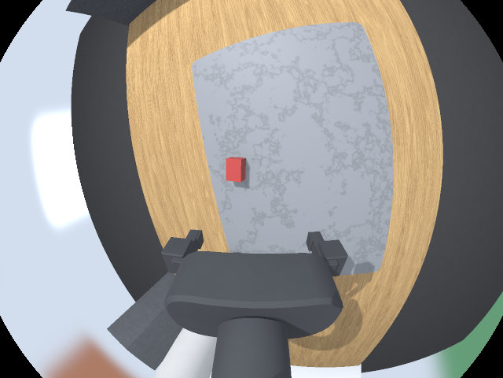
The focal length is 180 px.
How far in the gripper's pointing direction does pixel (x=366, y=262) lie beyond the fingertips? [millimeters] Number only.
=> 91
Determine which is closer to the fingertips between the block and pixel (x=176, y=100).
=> block
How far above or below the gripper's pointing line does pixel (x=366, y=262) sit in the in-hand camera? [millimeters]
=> 159 down
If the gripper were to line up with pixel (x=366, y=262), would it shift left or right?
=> right
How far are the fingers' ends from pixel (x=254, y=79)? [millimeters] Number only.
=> 278
